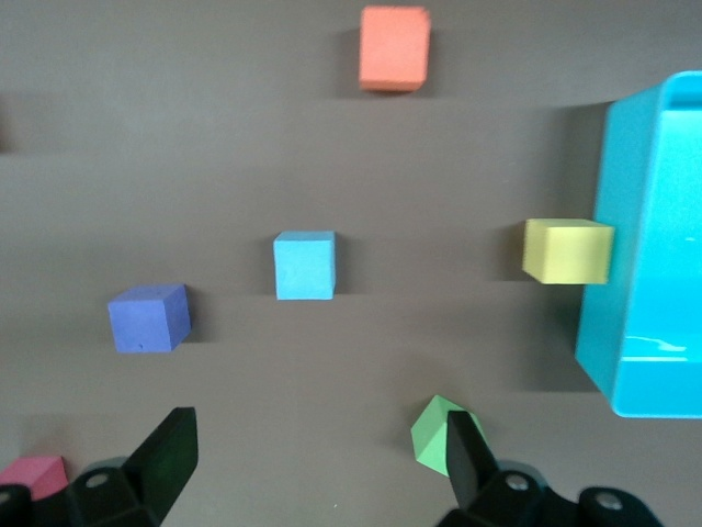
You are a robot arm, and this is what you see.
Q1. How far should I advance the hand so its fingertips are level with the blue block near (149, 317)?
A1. 29.2 centimetres from the fingertips.

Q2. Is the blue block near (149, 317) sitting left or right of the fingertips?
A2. I'd say left.

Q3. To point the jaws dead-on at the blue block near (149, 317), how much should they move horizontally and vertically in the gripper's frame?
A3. Move 20.6 centimetres to the left and 3.1 centimetres down.

